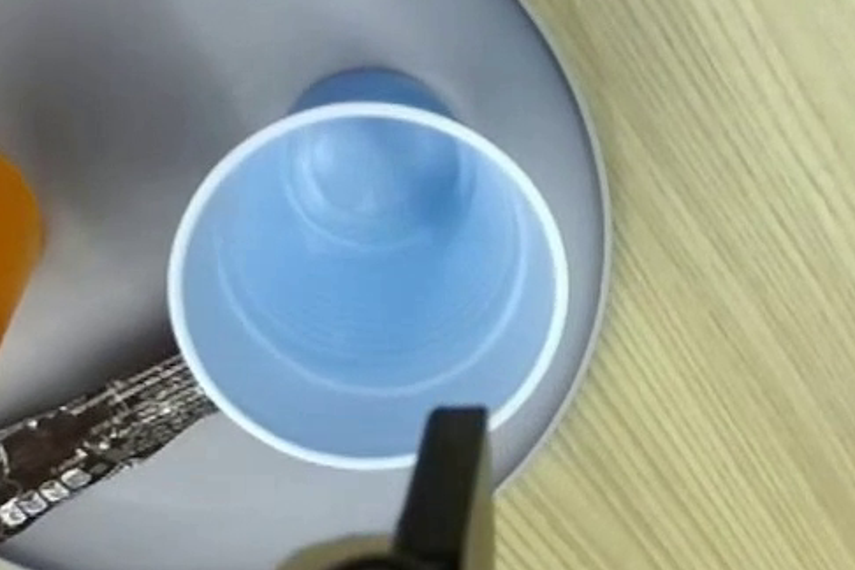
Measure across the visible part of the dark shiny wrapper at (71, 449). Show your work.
Actual size ≈ 2.8 cm
Edge pixels: (49, 411), (92, 485)
Size in the image = √((92 - 49)² + (485 - 411)²) = 86 px
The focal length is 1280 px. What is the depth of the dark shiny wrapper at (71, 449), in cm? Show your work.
Distance = focal length · actual size / size in the image = 1280 · 2.8 / 86 = 41.7 cm
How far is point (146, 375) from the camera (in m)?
0.404
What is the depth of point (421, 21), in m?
0.390
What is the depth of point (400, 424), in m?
0.333
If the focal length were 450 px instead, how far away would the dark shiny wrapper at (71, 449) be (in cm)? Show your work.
Distance = focal length · actual size / size in the image = 450 · 2.8 / 86 = 14.7 cm
